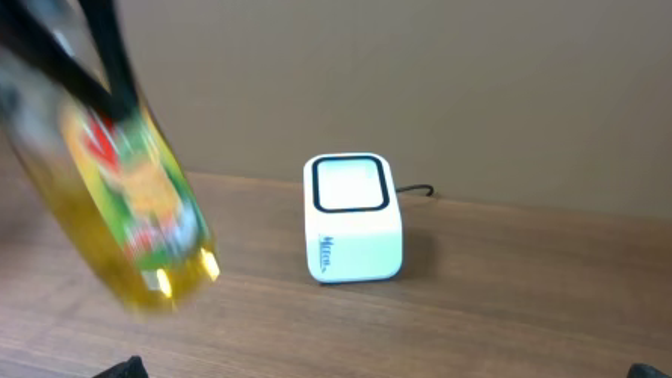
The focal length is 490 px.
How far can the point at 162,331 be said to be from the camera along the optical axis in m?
0.411

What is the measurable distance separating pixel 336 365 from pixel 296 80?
0.393 meters

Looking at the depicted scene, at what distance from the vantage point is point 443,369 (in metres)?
0.352

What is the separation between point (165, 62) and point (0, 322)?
39.4 cm

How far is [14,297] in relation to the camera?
0.471 meters

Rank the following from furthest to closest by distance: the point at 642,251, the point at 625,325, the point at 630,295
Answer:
the point at 642,251 > the point at 630,295 > the point at 625,325

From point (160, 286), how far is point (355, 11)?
435 millimetres

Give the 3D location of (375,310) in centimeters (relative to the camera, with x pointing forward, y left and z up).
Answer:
(42.3, -3.5, -10.6)

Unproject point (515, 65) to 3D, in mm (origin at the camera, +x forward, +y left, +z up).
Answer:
(543, -205, 140)

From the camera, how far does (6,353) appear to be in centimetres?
40.0

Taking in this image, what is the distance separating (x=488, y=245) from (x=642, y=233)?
0.607 ft

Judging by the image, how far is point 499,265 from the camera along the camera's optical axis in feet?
1.574

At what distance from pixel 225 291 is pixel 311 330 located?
104mm

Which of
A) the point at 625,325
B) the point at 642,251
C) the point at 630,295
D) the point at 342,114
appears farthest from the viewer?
the point at 342,114

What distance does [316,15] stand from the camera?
0.602m

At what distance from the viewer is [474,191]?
619 millimetres

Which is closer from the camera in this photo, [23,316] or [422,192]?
[23,316]

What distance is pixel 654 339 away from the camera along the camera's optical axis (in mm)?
366

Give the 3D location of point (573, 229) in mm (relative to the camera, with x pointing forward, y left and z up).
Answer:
(539, -274, -46)

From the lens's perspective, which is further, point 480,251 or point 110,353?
point 480,251

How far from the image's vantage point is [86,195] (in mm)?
225

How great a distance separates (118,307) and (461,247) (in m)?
0.335

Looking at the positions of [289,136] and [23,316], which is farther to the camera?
[289,136]
